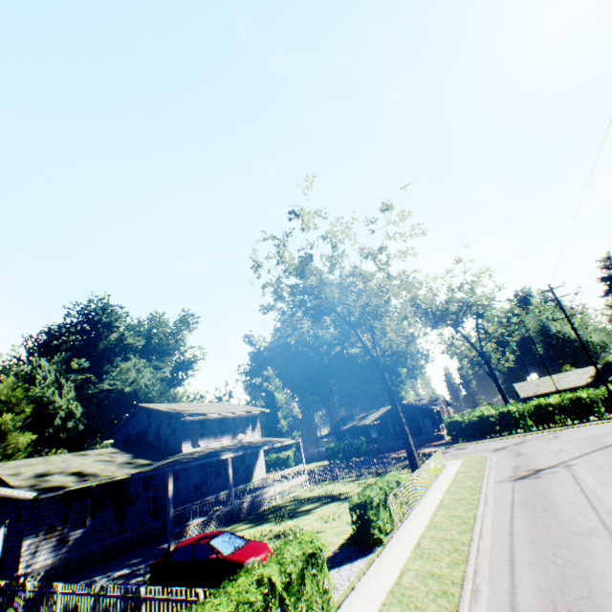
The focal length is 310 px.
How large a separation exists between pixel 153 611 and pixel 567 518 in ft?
45.7

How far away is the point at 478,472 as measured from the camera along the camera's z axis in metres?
20.1

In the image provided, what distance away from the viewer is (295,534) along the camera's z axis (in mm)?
9508

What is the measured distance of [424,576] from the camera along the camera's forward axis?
8.91 meters

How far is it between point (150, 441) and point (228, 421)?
6952mm

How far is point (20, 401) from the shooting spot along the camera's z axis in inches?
1174

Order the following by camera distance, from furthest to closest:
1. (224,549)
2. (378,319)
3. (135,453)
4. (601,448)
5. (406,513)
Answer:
1. (378,319)
2. (135,453)
3. (601,448)
4. (406,513)
5. (224,549)

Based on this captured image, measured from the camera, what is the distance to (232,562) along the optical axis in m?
10.9

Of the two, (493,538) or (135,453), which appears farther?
(135,453)

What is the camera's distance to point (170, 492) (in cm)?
1830

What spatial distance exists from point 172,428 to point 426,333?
167 ft

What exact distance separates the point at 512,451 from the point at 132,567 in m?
27.7

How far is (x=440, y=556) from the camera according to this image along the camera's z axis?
32.5 ft

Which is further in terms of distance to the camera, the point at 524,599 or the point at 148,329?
the point at 148,329

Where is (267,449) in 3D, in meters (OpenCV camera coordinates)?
(-7.51, 27.90, 59.31)

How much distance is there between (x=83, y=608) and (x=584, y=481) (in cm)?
2111

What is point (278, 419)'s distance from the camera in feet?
191

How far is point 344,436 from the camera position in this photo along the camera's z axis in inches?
2313

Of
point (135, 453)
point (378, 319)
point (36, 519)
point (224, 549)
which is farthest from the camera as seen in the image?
point (378, 319)

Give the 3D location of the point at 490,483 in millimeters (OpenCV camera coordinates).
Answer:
(10537, 10154, 17516)

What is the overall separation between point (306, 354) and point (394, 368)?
22.9 metres

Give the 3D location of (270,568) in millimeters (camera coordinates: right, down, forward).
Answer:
(-841, 6155, 7176)

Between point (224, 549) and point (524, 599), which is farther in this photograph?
point (224, 549)
